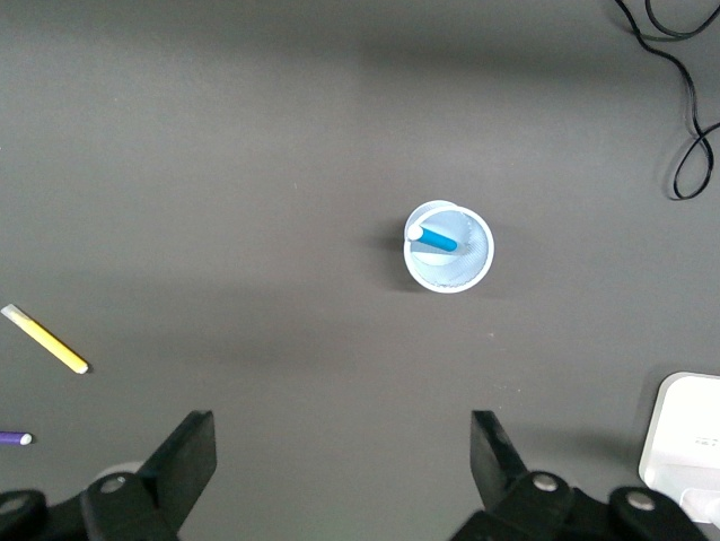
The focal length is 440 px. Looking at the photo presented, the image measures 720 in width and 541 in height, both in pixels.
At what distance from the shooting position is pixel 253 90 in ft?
1.69

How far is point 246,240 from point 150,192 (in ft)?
0.44

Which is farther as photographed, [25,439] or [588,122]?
[25,439]

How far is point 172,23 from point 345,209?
0.965 ft

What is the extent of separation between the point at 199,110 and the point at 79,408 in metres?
0.45

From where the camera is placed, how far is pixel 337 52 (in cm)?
50.0

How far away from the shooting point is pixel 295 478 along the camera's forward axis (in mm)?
613

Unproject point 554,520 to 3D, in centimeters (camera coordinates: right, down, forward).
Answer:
(4.1, 5.3, 9.1)

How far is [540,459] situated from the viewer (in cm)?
58.4

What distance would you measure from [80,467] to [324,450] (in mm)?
360

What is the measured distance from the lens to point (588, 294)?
53.7 centimetres

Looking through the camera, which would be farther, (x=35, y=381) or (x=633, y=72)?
(x=35, y=381)

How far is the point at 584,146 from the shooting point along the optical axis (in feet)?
1.65

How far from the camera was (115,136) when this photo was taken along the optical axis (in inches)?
20.99

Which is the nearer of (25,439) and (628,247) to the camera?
(628,247)

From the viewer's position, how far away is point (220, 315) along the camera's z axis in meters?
0.57

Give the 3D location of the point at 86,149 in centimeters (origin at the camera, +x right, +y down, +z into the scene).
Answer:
(-33.9, -15.0, 53.9)

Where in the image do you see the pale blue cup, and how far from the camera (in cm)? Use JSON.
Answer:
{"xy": [448, 245], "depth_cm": 47.9}
